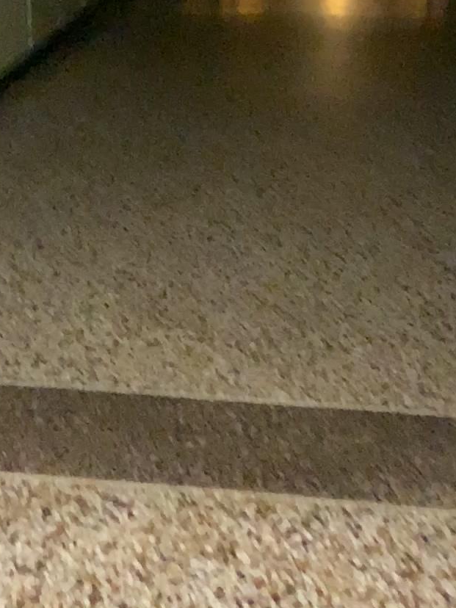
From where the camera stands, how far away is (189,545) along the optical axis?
2362mm

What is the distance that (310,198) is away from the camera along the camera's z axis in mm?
4279

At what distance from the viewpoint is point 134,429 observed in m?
2.76

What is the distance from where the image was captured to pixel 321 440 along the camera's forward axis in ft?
8.99

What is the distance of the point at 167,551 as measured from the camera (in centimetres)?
234

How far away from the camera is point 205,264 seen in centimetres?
369

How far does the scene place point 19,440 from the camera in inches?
106

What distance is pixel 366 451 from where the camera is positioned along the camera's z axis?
2703mm

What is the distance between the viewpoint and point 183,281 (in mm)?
3571
